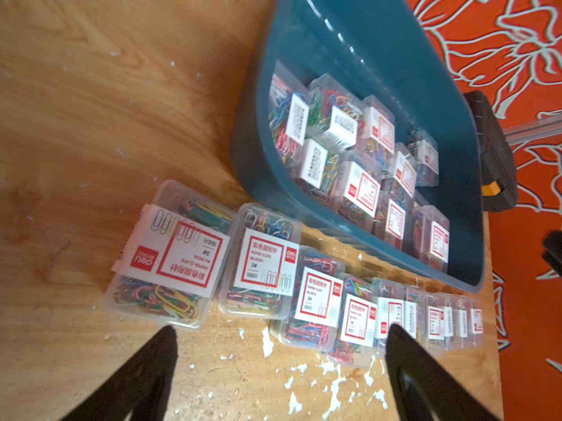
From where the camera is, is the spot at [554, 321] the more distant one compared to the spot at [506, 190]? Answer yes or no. yes
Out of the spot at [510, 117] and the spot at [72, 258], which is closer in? the spot at [72, 258]
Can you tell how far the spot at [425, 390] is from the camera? about 0.070m
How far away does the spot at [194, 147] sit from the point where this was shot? about 0.164m
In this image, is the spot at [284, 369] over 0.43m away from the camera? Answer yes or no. no
